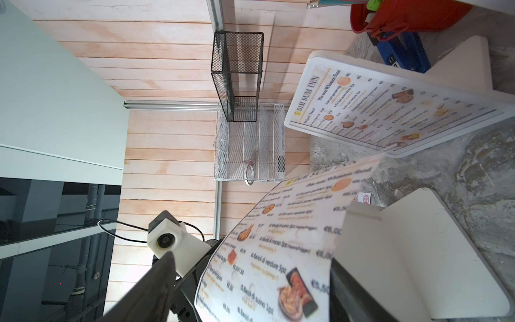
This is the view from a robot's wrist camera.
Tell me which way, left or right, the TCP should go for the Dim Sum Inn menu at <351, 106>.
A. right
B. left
A
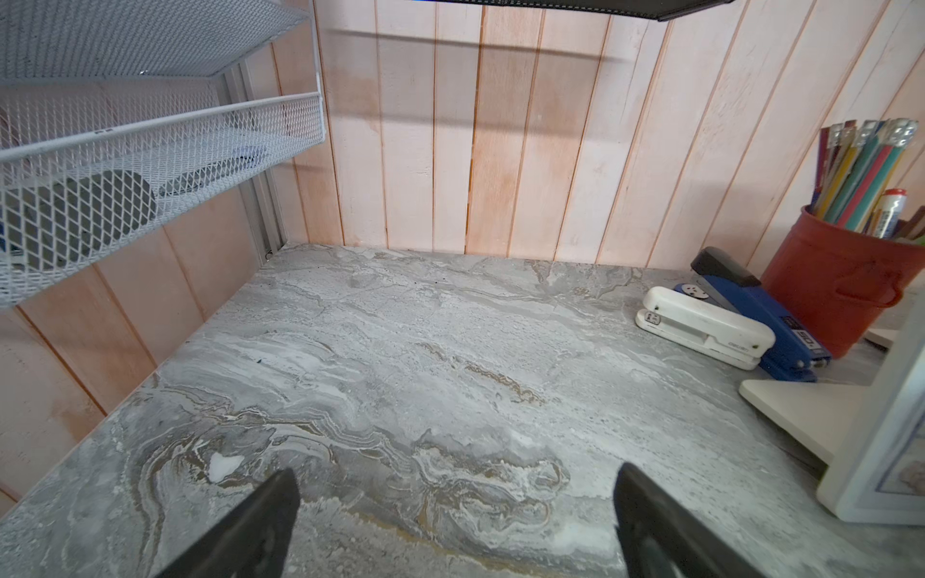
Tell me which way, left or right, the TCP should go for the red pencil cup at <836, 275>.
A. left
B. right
B
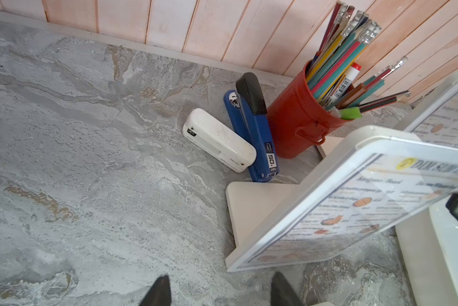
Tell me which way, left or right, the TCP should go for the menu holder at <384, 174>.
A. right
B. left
A
